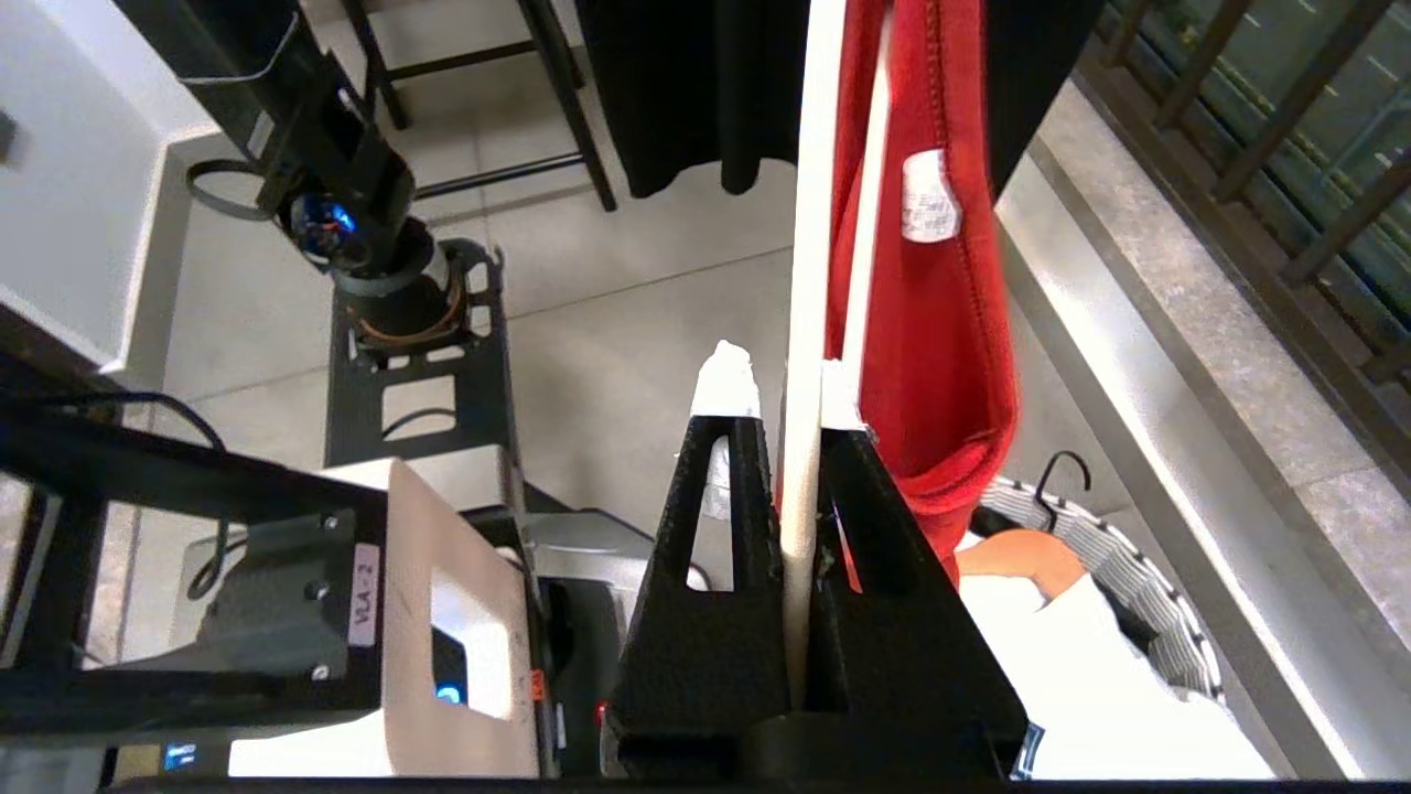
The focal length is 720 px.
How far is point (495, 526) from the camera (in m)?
0.551
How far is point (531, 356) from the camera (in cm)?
123.0
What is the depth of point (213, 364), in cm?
129.6
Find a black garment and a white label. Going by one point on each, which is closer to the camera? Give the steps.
Black garment: at (698, 58), depth ≈ 59.0 cm
White label: at (365, 553), depth ≈ 30.3 cm
Comparison: 30.3 < 59.0
Closer: white label
